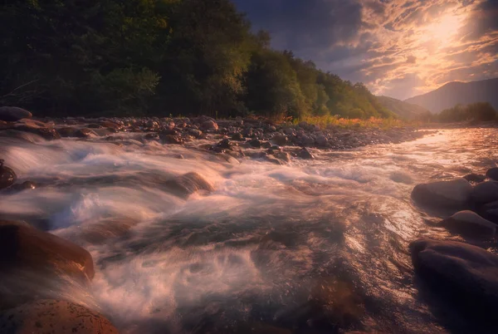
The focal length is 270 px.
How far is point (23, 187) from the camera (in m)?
3.674
